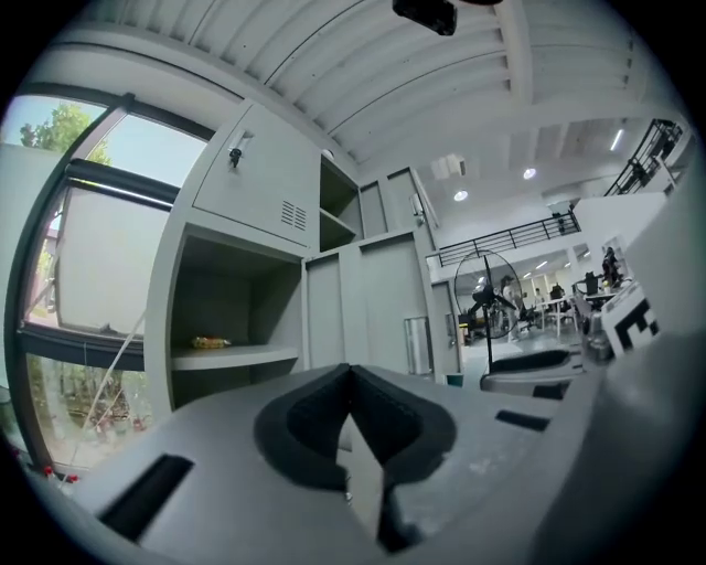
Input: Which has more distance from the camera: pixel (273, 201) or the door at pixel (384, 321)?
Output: Pixel (273, 201)
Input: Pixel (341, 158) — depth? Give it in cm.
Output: 138.1 cm
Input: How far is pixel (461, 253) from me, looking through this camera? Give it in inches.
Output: 195.5 in
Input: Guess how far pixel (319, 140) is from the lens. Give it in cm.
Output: 115.1 cm
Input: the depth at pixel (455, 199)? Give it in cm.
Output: 485.9 cm
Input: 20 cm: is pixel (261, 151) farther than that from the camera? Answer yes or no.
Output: Yes
